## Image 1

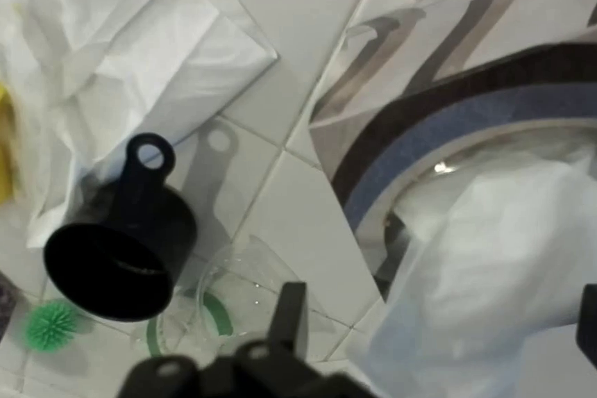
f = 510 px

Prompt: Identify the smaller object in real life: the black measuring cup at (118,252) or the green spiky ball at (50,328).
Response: green spiky ball

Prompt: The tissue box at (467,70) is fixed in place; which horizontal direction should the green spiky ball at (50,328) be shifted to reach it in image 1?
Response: right

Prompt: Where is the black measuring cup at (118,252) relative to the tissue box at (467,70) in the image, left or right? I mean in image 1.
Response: left

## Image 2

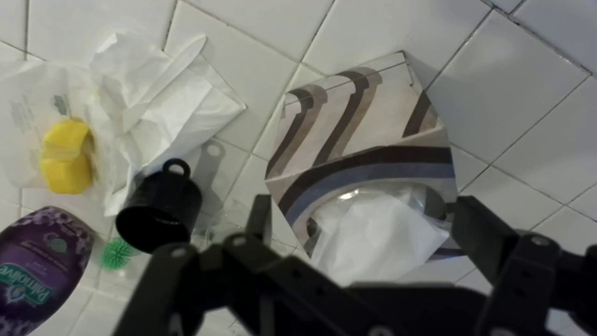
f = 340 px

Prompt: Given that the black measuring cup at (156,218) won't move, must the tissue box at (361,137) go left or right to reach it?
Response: left

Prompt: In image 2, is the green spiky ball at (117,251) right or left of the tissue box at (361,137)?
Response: left

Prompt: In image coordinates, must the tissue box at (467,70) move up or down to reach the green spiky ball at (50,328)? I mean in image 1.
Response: down

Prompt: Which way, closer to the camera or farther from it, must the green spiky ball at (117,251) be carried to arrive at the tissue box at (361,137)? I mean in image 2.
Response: closer

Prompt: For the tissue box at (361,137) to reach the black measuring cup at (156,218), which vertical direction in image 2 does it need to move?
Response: down

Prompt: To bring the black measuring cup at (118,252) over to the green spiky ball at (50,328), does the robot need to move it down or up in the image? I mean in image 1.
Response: down

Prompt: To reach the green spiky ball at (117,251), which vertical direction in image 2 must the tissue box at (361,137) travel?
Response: down

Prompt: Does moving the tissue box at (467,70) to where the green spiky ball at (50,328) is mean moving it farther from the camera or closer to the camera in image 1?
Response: farther

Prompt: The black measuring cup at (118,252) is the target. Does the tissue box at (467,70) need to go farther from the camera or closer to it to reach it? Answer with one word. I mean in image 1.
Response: farther

